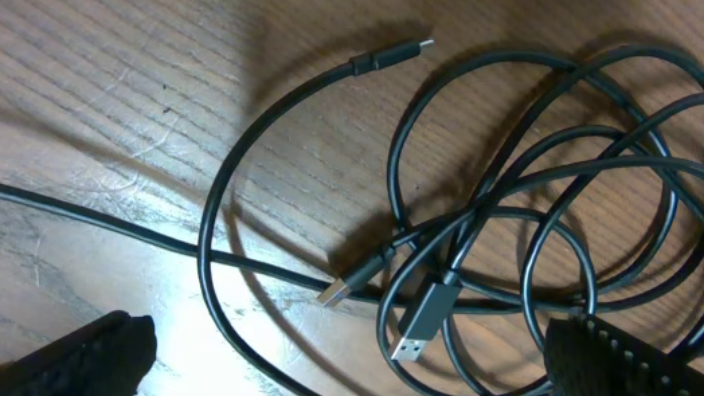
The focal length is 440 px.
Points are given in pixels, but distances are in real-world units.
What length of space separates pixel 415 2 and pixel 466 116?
0.047 m

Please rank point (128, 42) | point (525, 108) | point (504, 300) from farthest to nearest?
point (504, 300), point (525, 108), point (128, 42)

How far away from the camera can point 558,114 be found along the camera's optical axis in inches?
6.86

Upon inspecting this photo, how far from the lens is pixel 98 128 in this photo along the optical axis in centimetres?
15.7

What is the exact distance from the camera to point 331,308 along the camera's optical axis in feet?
0.624

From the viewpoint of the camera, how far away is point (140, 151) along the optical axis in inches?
6.33

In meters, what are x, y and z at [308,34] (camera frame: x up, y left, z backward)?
(0.059, 0.016, -0.154)

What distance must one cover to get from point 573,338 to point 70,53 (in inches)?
6.86

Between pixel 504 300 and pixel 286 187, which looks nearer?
pixel 286 187

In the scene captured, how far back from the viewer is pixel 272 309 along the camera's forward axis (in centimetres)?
18.8

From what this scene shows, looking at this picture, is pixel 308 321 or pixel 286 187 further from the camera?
pixel 308 321

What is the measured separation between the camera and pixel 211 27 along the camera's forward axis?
0.493ft

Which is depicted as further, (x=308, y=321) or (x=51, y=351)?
(x=308, y=321)

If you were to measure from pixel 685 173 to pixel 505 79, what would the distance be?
96 mm

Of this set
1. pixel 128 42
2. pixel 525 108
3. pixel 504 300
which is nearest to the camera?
pixel 128 42

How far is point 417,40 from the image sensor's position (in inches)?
6.17

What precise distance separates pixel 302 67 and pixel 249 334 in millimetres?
115

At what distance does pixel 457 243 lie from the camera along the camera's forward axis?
171 millimetres

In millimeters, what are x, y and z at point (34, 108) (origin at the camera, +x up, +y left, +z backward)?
(32, 112, -152)

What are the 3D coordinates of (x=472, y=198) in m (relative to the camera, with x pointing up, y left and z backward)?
(0.000, -0.049, -0.177)

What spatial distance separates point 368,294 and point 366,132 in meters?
0.070

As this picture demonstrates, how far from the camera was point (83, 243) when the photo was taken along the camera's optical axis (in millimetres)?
169
